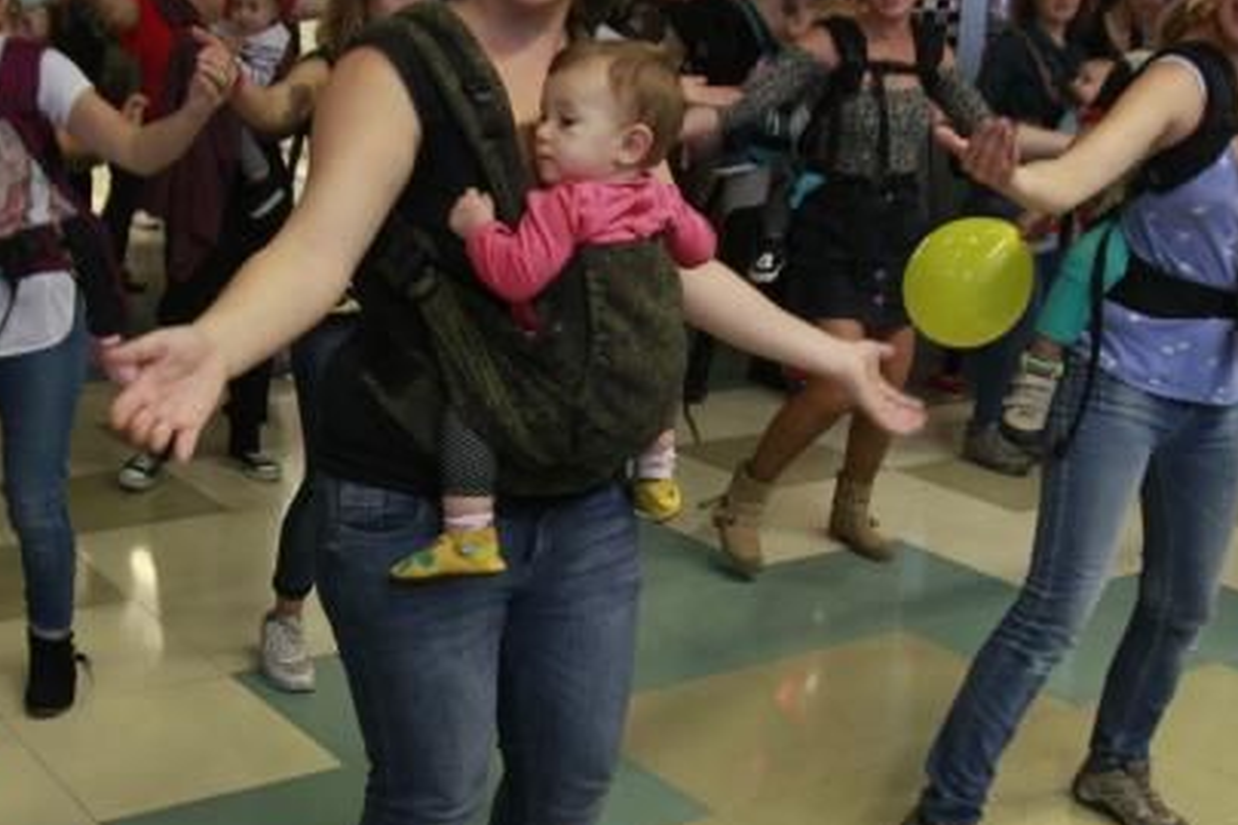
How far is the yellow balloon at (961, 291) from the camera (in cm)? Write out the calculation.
Opposite edges: (901, 283), (1036, 283)
True size ~ 23.5 cm
Size in pixels = 1036 - 901 = 135 px
Focal length ~ 1750 px
Depth = focal length * true size / size in pixels = 1750 * 23.5 / 135 = 304.6 cm
